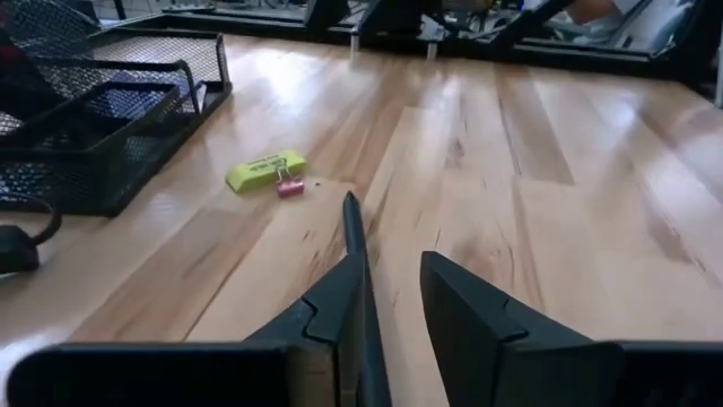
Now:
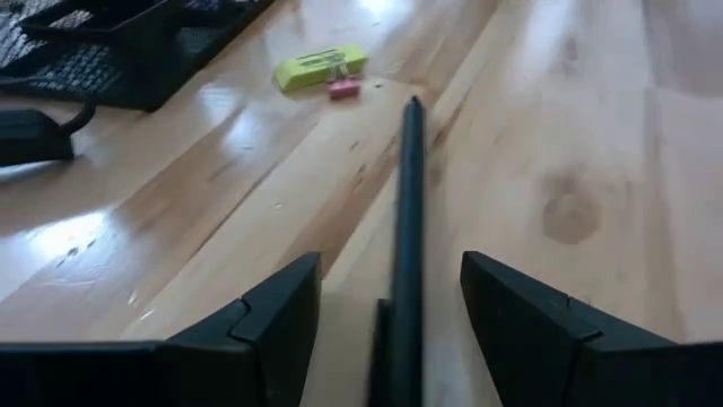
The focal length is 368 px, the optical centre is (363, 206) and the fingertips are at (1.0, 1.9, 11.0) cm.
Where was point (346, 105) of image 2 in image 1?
[293, 202]
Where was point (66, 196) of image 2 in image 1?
[35, 305]
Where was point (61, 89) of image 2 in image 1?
[15, 202]
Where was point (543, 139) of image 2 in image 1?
[448, 220]
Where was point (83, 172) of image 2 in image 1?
[50, 280]
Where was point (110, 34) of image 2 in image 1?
[85, 153]
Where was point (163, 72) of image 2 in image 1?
[124, 181]
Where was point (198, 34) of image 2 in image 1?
[146, 142]
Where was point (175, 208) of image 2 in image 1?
[154, 306]
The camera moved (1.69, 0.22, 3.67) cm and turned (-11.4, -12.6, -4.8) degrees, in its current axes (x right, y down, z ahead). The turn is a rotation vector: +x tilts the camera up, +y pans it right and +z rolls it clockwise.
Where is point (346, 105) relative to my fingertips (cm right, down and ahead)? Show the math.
In image 1: (293, 202)
Lens distortion: small
Without the rotation = (293, 202) rotated by (11.4, 12.6, 4.8) degrees = (378, 126)
Shift in x = 378 - 346 = 32 px
Pixels from centre = 378 - 363 = 15 px
Depth = (focal length · move right - pixels from centre · move ahead) / shift = (368 · 1.69 - 15 · 3.67) / 32 = (621.92 - 55.05) / 32 = 566.87 / 32 = 17.7 cm
Right of the camera = (x - centre x) · depth / focal length = (346 - 363) · 17.7 / 368 = -0.8 cm
Down from the camera = (y - centre y) · depth / focal length = (105 - 206) · 17.7 / 368 = -4.9 cm
Offset = (right, down, depth) - fingertips = (-0.8, -4.9, 17.7) - (1.0, 1.9, 11.0) = (-1.8, -6.8, 6.7) cm
Between the fingers? no
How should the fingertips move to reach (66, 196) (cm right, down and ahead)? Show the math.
In image 1: (35, 305)
Lens distortion: small
Without the rotation = (35, 305) rotated by (11.4, 12.6, 4.8) degrees = (161, 201)
Shift in x = 161 - 66 = 95 px
Pixels from centre = 161 - 363 = -202 px
Depth = (focal length · move right - pixels from centre · move ahead) / shift = (368 · 1.69 - (-202) · 3.67) / 95 = (621.92 - (-741.34)) / 95 = 1363.26 / 95 = 14.4 cm
Right of the camera ≈ -11.9 cm
Down from the camera ≈ -0.4 cm
Offset = (right, down, depth) - fingertips = (-11.9, -0.4, 14.4) - (1.0, 1.9, 11.0) = (-12.9, -2.3, 3.4) cm
Between the fingers? no
